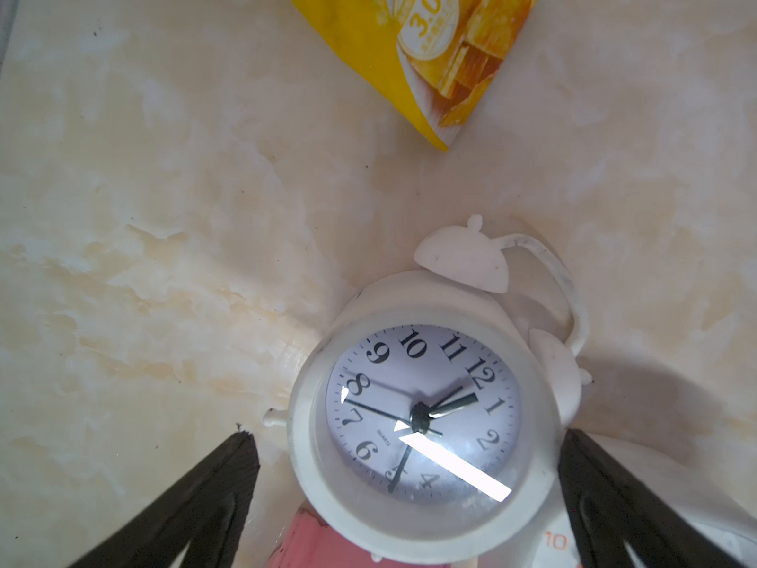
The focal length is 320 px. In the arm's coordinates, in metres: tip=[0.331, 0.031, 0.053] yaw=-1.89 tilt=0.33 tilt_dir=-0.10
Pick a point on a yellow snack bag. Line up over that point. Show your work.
Yellow snack bag: pixel (435, 63)
Going straight down, the gripper lands at: (404, 426)
Gap right in the picture ≈ 0.009 m
Gap up in the picture ≈ 0.108 m
Picture right, in the arm's axes = (cos(yaw), sin(yaw)) = (cos(-1.89), sin(-1.89)) = (-0.314, -0.949)
Picture up, in the arm's axes = (-sin(yaw), cos(yaw)) = (0.949, -0.314)
Move = gap right * picture right + gap up * picture up = 0.009 * (-0.314, -0.949) + 0.108 * (0.949, -0.314) = (0.100, -0.042) m
New position = tip + move = (0.331, 0.031) + (0.100, -0.042) = (0.431, -0.011) m
Length of the move = sqrt(0.100^2 + (-0.042)^2) = 0.108 m
Lined up before the move (within 0.02 m)? 0.108 >= 0.02, so no
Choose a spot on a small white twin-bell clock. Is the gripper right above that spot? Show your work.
Small white twin-bell clock: pixel (424, 422)
Going straight down, the gripper lands at: (404, 426)
Gap right in the picture ≈ 0.007 m
Gap up in the picture ≈ 0.002 m
Picture right, in the arm's axes = (cos(yaw), sin(yaw)) = (cos(-1.89), sin(-1.89)) = (-0.314, -0.949)
Picture up, in the arm's axes = (-sin(yaw), cos(yaw)) = (0.949, -0.314)
Move = gap right * picture right + gap up * picture up = 0.007 * (-0.314, -0.949) + 0.002 * (0.949, -0.314) = (0.000, -0.007) m
New position = tip + move = (0.331, 0.031) + (0.000, -0.007) = (0.331, 0.024) m
Length of the move = sqrt(0.000^2 + (-0.007)^2) = 0.007 m
Lined up (within 0.02 m)? 0.007 < 0.02, so yes
